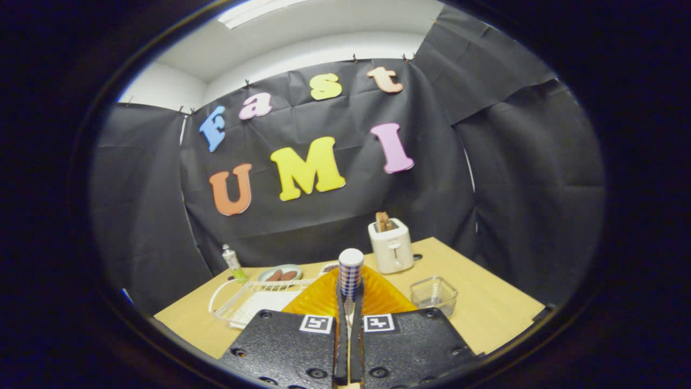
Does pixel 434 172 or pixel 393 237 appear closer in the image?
pixel 393 237

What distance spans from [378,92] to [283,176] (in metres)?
0.790

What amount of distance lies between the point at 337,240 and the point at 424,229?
1.544 feet

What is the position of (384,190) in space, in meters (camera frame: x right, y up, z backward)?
(0.166, 0.044, -0.853)

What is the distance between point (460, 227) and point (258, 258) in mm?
1171

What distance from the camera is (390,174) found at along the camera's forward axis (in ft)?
2.807

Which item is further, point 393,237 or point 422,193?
point 422,193

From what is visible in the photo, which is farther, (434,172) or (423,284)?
(434,172)

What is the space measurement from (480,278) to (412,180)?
2.175 ft

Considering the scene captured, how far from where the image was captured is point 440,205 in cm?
85.8

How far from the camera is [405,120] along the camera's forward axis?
0.838 meters

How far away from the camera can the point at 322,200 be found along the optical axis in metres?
0.846

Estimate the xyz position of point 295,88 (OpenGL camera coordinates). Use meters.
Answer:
(-0.333, 0.764, -0.809)

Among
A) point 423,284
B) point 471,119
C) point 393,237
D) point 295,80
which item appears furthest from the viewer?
point 295,80

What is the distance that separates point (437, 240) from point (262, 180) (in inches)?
36.29

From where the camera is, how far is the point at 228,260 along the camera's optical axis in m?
0.532

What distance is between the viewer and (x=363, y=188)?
84.7cm

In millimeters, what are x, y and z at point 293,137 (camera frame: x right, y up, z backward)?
(-299, 367, -826)

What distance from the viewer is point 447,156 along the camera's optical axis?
83.8cm

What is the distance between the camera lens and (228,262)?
533mm

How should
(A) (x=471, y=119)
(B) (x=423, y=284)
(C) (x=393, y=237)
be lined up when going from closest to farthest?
(B) (x=423, y=284), (C) (x=393, y=237), (A) (x=471, y=119)

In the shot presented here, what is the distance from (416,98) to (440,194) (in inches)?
26.98

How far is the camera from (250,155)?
2.645ft
